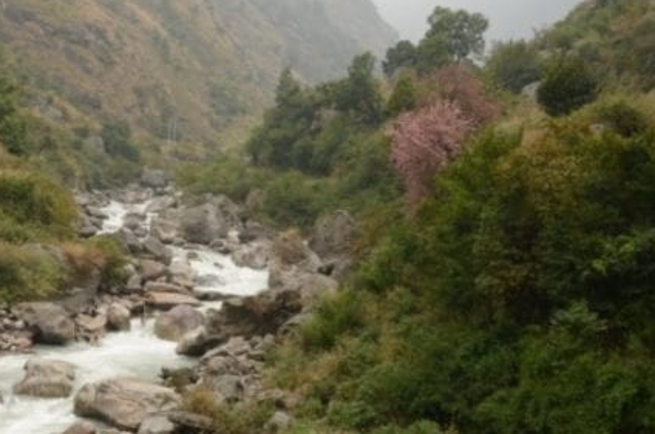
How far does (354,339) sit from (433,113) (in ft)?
40.8

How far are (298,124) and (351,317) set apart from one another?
4253cm

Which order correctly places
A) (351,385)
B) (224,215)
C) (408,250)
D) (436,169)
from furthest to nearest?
(224,215) → (436,169) → (408,250) → (351,385)

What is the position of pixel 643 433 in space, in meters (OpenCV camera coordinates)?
(5.76, 3.99, 15.61)

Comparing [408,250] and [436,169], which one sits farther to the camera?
[436,169]

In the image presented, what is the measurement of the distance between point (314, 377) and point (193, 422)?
342 cm

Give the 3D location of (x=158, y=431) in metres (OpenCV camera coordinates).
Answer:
(-4.22, 5.34, 20.33)

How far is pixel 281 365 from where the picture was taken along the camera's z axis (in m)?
23.8

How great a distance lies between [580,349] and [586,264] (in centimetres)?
192

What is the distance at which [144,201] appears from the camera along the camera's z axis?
6624 cm

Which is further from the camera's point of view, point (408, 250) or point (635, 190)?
point (408, 250)

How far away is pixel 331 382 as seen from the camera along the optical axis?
2142 centimetres

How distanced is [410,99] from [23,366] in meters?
29.4

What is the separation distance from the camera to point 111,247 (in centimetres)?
3845

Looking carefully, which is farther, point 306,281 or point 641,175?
point 306,281

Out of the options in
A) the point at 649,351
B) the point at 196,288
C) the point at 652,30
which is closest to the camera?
the point at 649,351

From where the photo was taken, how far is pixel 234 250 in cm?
4855

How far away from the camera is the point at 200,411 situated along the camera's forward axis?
68.8 feet

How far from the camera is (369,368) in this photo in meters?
21.3

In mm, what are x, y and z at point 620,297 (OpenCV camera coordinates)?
(6139, 1742, 18265)

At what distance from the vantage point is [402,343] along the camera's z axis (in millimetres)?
21421

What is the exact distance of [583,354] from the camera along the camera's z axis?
1726cm

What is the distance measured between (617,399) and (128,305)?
23.2 m
